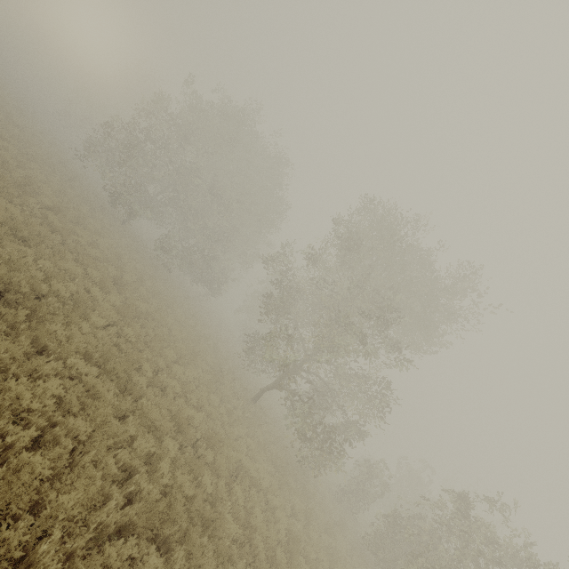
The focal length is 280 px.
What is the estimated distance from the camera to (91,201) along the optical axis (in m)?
22.1

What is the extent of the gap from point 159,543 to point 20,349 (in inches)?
183

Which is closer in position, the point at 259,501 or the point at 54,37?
the point at 259,501

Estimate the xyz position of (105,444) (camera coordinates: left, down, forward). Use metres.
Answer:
(3.60, 3.23, 5.72)

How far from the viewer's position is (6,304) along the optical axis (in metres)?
6.73

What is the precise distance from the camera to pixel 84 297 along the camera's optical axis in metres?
9.61

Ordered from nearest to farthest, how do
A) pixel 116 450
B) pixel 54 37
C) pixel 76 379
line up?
1. pixel 116 450
2. pixel 76 379
3. pixel 54 37

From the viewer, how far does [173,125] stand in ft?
76.6

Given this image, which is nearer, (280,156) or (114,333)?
(114,333)

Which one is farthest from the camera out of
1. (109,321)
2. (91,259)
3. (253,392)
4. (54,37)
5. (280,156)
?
(54,37)

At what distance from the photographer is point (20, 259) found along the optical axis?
8.33 metres

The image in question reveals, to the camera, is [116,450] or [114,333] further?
[114,333]

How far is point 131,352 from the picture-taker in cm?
998

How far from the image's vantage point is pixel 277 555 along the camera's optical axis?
26.8 feet

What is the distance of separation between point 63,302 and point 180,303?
1452cm

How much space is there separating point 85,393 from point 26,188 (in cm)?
1166

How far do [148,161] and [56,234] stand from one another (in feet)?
45.9

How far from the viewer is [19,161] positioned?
48.4ft

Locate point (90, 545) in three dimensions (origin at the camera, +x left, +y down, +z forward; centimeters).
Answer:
(308, 414, 452)

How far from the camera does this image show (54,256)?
973 cm
